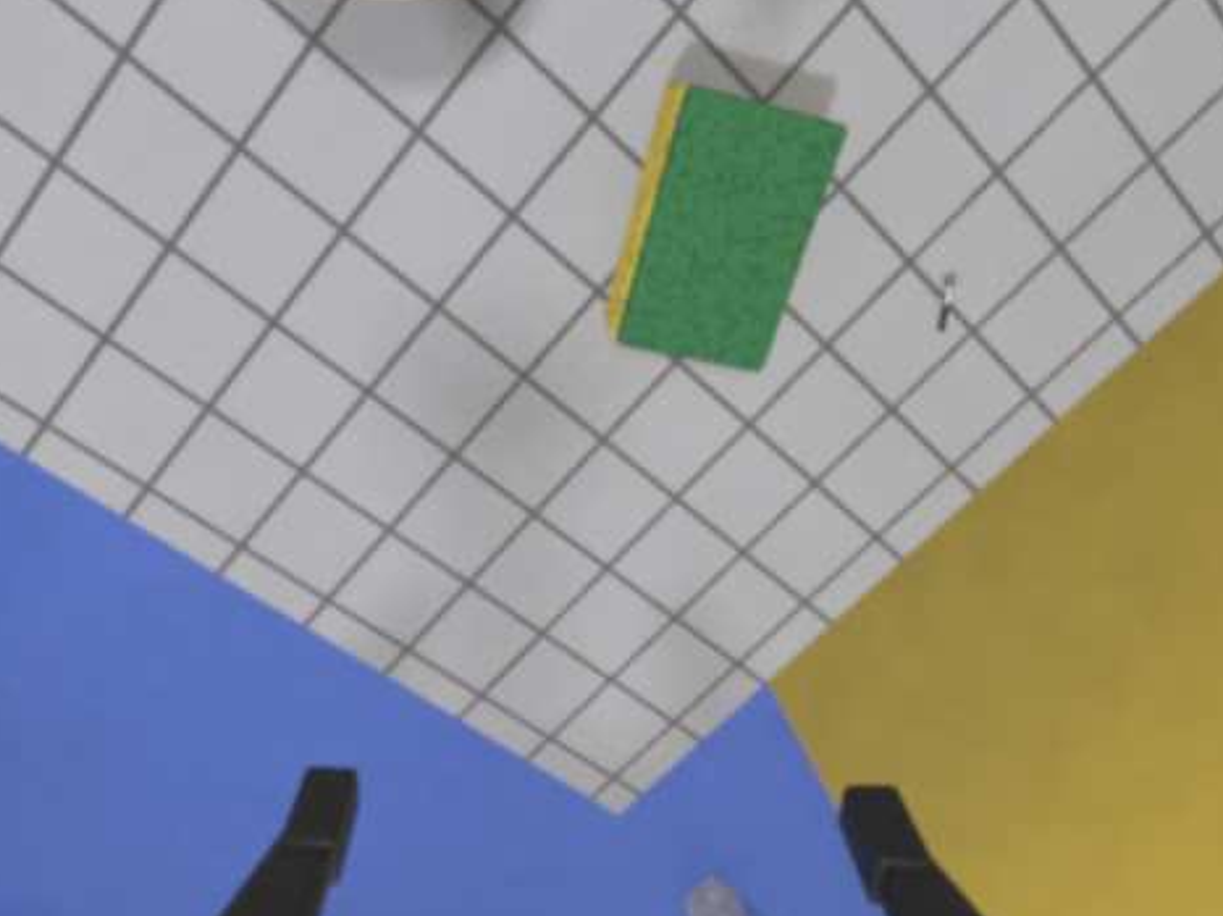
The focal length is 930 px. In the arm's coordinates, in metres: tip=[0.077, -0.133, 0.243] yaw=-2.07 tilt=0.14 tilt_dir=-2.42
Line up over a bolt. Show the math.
Bolt: at (946, 303)
Where the gripper would land: (485, 332)
Gap right in the picture ~ 0.183 m
Gap up in the picture ~ 0.012 m
Picture right, in the arm's axes = (cos(yaw), sin(yaw)) = (cos(-2.07), sin(-2.07)) = (-0.479, -0.878)
Picture up, in the arm's axes = (-sin(yaw), cos(yaw)) = (0.878, -0.479)
Move = gap right * picture right + gap up * picture up = 0.183 * (-0.479, -0.878) + 0.012 * (0.878, -0.479) = (-0.077, -0.166) m
Target = tip + move = (0.077, -0.133) + (-0.077, -0.166) = (0.000, -0.299) m
Distance to move = sqrt((-0.077)**2 + (-0.166)**2) = 0.183 m
Already lined up (within 0.02 m)? 0.183 >= 0.02, so no
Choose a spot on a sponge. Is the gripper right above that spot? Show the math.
Sponge: at (720, 227)
Where the gripper would land: (485, 332)
Gap right in the picture ~ 0.078 m
Gap up in the picture ~ 0.046 m
Picture right, in the arm's axes = (cos(yaw), sin(yaw)) = (cos(-2.07), sin(-2.07)) = (-0.479, -0.878)
Picture up, in the arm's axes = (-sin(yaw), cos(yaw)) = (0.878, -0.479)
Move = gap right * picture right + gap up * picture up = 0.078 * (-0.479, -0.878) + 0.046 * (0.878, -0.479) = (0.003, -0.091) m
Target = tip + move = (0.077, -0.133) + (0.003, -0.091) = (0.080, -0.224) m
Distance to move = sqrt(0.003**2 + (-0.091)**2) = 0.091 m
Lined up (within 0.02 m)? 0.091 >= 0.02, so no
